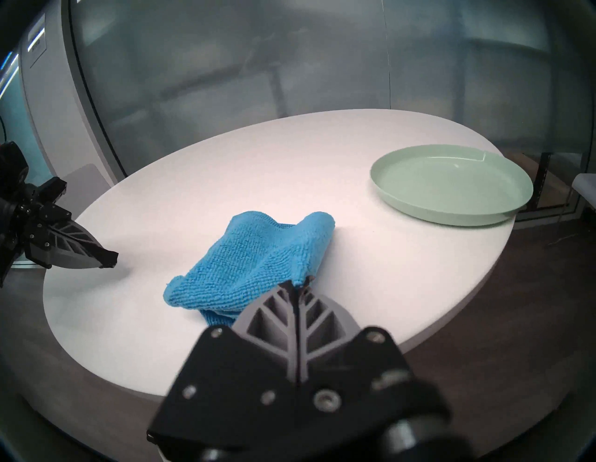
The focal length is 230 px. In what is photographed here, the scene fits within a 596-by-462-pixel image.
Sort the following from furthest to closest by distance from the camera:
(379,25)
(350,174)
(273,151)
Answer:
(379,25), (273,151), (350,174)

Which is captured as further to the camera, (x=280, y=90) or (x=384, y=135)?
(x=280, y=90)

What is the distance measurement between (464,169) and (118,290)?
0.446 m

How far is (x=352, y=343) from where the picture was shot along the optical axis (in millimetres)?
70

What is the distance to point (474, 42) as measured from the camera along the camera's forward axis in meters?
0.666

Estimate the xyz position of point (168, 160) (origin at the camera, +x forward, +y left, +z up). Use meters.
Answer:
(0.661, 0.386, 0.199)

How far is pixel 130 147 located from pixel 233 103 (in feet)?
2.022

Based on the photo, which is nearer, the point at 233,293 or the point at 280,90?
the point at 233,293

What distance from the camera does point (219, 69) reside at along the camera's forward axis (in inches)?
33.27

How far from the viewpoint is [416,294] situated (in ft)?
0.507

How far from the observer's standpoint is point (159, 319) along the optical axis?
17.9 cm

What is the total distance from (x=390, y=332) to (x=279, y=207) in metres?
0.198

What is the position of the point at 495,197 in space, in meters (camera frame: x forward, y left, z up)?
(0.217, -0.219, 0.031)

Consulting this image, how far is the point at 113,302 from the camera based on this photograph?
0.205m

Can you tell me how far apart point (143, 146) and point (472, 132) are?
4.296 ft

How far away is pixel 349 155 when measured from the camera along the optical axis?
15.66 inches

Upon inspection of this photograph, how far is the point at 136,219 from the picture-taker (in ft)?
1.177

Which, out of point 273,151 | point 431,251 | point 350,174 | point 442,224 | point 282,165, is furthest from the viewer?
point 273,151

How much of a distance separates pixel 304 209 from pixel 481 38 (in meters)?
1.087

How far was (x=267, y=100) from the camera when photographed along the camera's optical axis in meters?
0.908

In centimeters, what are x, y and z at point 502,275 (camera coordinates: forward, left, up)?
(88.1, -94.5, -22.9)

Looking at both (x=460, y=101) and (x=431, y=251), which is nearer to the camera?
(x=431, y=251)

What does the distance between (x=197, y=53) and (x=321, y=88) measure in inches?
20.61
